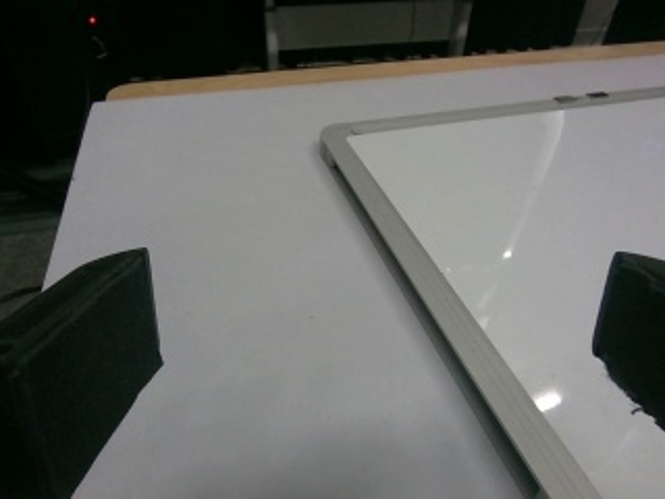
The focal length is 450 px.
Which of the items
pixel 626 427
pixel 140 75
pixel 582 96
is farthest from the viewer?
pixel 140 75

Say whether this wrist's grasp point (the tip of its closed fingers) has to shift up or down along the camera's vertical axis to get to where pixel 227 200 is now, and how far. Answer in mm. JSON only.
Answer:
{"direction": "up", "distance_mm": 38}

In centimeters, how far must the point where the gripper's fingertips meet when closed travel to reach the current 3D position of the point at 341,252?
13.1

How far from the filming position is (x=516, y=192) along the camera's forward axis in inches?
10.98

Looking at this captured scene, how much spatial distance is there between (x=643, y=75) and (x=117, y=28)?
5.459ft

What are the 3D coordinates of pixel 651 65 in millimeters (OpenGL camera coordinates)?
(345, 199, -483)

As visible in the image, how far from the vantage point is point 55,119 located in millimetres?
1312

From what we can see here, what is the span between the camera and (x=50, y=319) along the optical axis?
6.2cm

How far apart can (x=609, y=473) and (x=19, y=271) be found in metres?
1.352

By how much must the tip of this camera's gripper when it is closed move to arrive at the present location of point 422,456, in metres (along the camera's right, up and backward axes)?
(0.023, -0.066, -0.047)

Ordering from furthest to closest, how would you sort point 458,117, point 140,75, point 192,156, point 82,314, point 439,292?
point 140,75, point 458,117, point 192,156, point 439,292, point 82,314

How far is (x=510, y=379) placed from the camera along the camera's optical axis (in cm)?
17.3

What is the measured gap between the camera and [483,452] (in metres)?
0.162

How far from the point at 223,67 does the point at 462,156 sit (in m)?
1.586

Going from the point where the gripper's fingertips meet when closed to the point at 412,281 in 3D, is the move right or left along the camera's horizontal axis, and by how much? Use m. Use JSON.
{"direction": "right", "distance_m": 0.028}

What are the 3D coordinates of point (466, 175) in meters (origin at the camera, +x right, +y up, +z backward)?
(0.087, 0.048, -0.293)

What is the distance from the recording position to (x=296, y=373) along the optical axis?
0.187m

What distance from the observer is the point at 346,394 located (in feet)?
0.588

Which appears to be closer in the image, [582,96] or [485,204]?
[485,204]

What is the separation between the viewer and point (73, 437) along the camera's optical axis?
0.205 feet

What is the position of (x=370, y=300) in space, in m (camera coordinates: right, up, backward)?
(0.019, -0.025, -0.218)

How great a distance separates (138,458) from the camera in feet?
0.522

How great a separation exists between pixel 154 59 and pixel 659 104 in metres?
1.671

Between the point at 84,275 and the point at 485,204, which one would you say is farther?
the point at 485,204

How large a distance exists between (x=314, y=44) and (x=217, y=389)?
179.3 cm

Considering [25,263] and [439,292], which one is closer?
[439,292]

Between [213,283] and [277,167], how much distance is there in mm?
115
